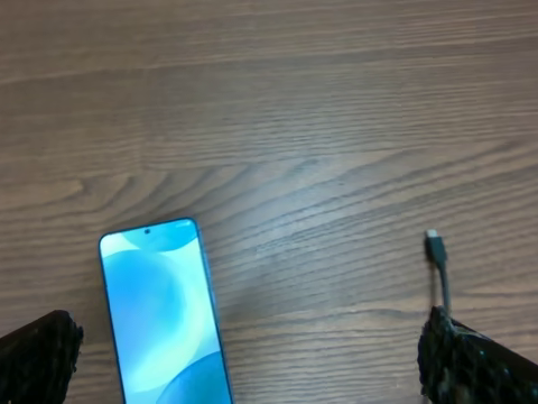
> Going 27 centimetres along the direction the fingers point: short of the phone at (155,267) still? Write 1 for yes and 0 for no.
0
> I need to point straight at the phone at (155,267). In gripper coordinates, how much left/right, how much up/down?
left by 7.3 centimetres; down by 9.0 centimetres
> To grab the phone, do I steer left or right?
left
